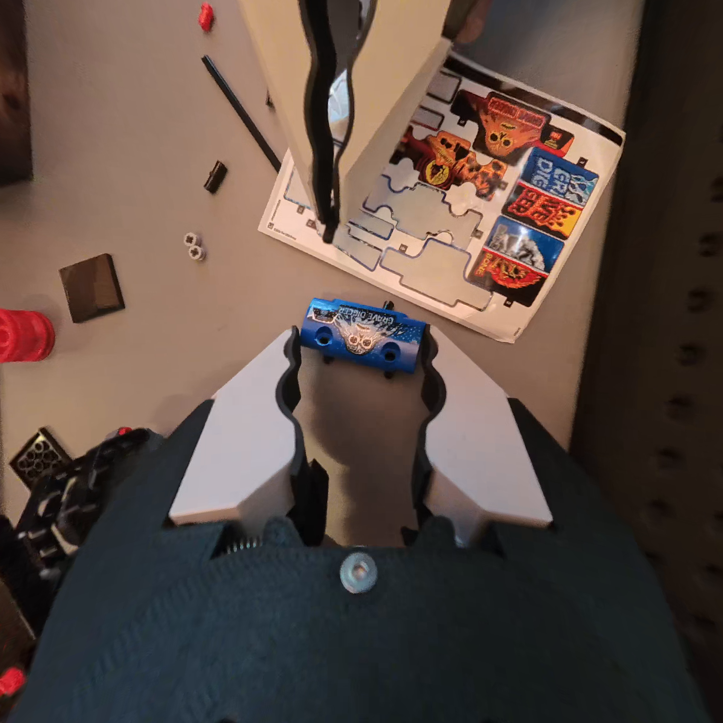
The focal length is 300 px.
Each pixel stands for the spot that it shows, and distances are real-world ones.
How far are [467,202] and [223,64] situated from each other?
5.88 inches

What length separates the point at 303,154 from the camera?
0.11 m

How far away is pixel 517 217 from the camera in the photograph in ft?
0.46

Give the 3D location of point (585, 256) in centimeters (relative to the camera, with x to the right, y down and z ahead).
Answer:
(10.5, -4.9, 14.2)

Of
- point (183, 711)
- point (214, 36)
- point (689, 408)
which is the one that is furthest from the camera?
point (214, 36)

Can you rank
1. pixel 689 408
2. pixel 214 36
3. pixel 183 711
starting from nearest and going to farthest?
pixel 183 711
pixel 689 408
pixel 214 36

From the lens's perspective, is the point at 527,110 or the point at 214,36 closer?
the point at 527,110

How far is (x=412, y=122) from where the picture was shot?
0.472ft

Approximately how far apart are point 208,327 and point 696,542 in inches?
9.55

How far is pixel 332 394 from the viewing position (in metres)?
0.16

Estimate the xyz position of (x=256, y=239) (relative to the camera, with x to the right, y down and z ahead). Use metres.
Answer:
(-0.056, -0.066, 0.163)

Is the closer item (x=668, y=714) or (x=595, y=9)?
(x=668, y=714)

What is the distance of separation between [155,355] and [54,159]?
0.13 metres

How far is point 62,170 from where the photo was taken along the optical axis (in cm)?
17.5

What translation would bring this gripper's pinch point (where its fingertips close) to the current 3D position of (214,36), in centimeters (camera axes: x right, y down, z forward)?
(-7.8, -15.7, 0.9)

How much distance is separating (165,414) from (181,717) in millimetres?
164

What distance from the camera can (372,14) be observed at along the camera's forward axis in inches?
3.09

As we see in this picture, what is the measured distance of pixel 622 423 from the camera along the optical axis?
0.13 metres

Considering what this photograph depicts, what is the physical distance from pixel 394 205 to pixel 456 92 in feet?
0.18

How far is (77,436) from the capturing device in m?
0.18

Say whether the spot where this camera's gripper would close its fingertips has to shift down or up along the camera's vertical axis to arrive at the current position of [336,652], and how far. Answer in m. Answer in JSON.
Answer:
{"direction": "down", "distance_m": 0.055}

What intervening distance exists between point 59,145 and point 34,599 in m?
0.23

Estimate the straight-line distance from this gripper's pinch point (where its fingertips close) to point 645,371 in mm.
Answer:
122

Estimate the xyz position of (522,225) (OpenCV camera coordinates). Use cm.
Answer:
(7.5, -6.3, 14.1)

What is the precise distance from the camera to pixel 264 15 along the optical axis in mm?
85

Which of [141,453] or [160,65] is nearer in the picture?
[141,453]

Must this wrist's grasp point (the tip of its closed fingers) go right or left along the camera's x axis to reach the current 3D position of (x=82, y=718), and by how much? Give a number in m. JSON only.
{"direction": "left", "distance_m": 0.034}
